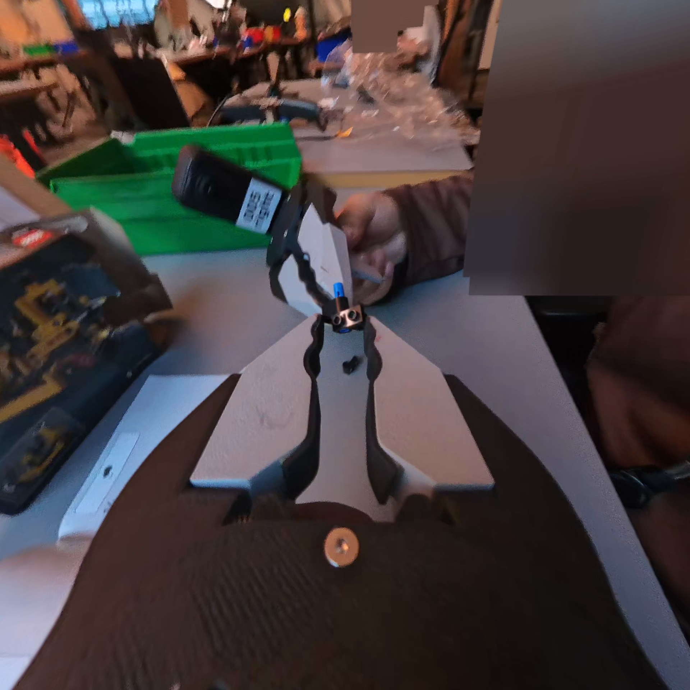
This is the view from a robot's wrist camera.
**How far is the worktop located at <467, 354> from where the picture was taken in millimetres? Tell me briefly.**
255 millimetres.

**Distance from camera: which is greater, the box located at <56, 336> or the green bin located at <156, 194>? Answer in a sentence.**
The green bin is the farther one.

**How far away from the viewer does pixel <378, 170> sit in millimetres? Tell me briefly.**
About 506 millimetres.

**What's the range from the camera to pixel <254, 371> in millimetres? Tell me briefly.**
95 millimetres from the camera.

